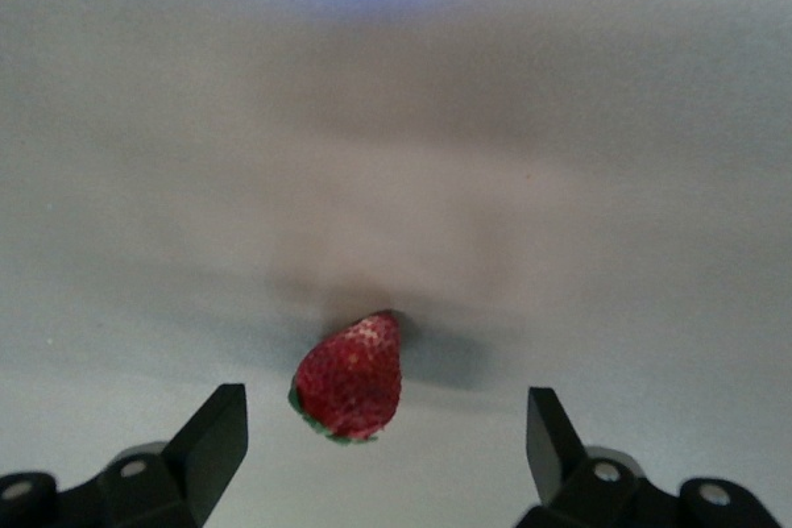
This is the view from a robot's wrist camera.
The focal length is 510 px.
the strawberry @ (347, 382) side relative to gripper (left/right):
left
